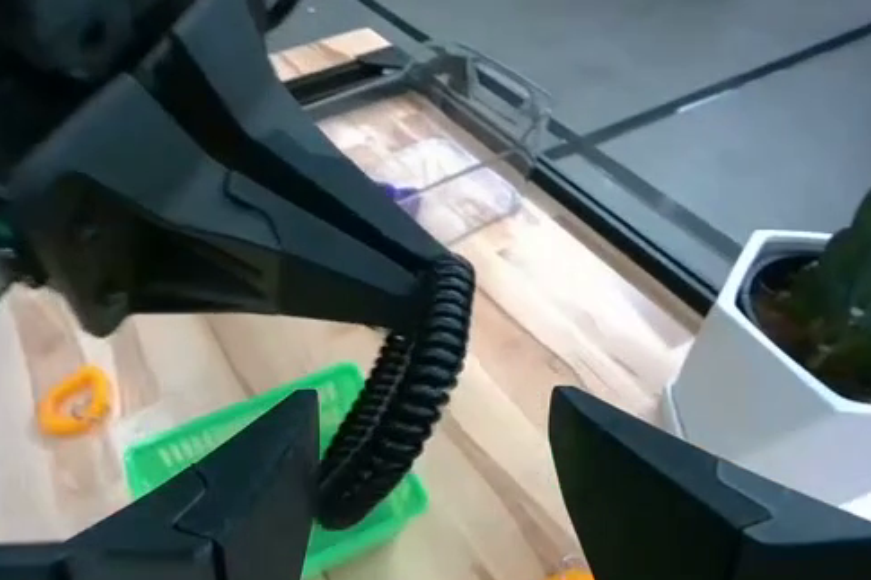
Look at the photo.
How far does the black spring keychain lie from the point of view of this shot, in centimetres? No need to be exact.
Answer: roughly 10 centimeters
Please give the horizontal and the vertical move that line up the jaws with the black spring keychain. Answer in centimetres. No need to be exact.
Answer: left: 1 centimeter, then up: 1 centimeter
